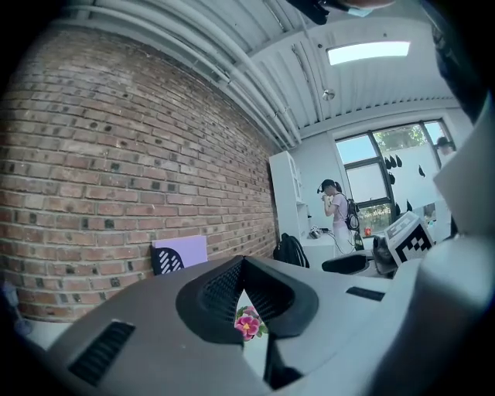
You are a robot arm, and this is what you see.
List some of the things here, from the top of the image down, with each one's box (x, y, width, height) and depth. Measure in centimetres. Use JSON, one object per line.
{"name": "white cabinet", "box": [269, 152, 65, 118], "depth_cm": 128.8}
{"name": "black backpack", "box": [342, 194, 18, 38], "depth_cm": 114.8}
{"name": "black backpack", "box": [273, 233, 36, 35], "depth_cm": 95.3}
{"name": "purple board", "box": [152, 236, 56, 32], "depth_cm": 47.9}

